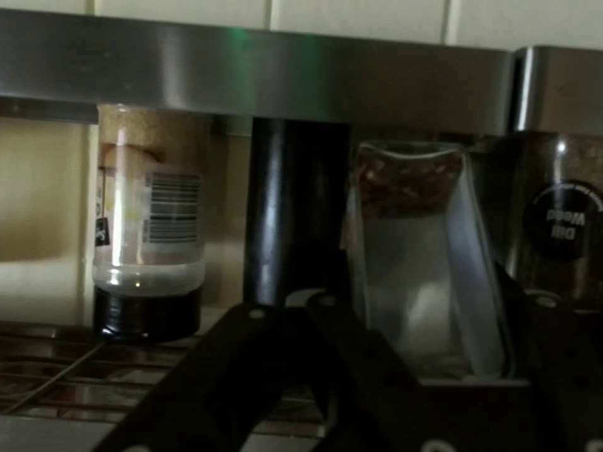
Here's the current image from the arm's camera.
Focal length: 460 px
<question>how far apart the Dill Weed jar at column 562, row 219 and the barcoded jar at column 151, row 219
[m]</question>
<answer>Roughly 0.160 metres.</answer>
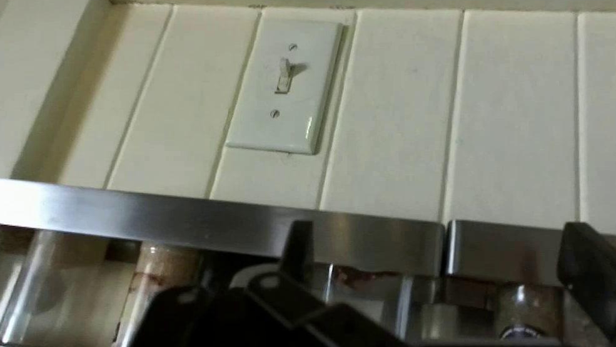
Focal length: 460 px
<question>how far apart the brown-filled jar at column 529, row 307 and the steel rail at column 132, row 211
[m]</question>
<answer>Roughly 0.210 metres.</answer>
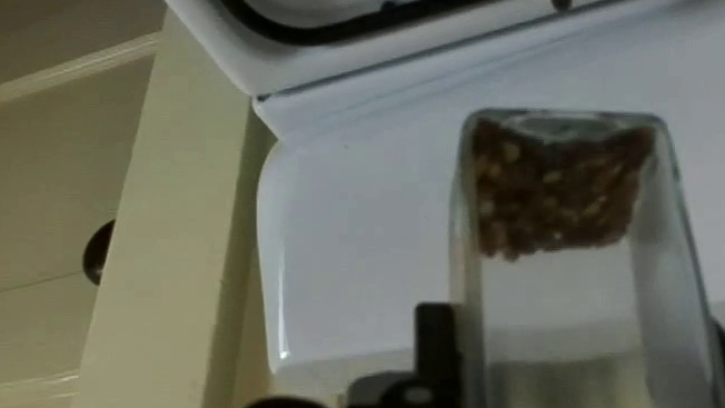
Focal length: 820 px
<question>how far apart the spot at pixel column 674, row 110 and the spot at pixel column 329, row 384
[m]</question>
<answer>Roughly 0.155 metres.</answer>
